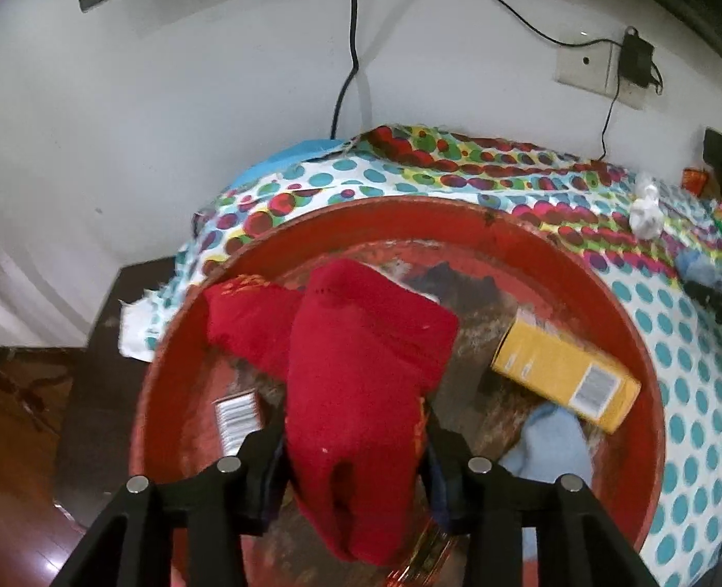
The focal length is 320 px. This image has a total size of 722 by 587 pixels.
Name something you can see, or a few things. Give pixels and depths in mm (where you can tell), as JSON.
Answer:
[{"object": "yellow box", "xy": [560, 375], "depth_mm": 140}, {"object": "red sock", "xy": [359, 375]}, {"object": "light blue cloth", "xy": [550, 448], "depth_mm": 119}, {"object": "round red tray", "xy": [639, 375]}]

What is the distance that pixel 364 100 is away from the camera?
337mm

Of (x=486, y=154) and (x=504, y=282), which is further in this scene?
(x=486, y=154)

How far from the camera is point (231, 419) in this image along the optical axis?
0.498 ft

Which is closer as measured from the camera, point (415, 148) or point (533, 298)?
point (533, 298)

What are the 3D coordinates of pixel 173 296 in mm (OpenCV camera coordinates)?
(-281, -1, 420)

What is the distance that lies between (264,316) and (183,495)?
0.119 m

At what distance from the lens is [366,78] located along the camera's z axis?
314 millimetres

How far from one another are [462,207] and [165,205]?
45.7 cm

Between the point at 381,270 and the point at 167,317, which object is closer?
the point at 381,270

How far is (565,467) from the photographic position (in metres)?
0.112

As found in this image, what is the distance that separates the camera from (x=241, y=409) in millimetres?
156

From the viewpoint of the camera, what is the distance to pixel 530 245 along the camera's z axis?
21.7cm

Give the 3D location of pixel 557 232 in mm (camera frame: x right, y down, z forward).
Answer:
(193, -63, 266)

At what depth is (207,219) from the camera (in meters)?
0.313

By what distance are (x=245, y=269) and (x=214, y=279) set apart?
0.025 metres

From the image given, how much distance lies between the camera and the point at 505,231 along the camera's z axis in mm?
225
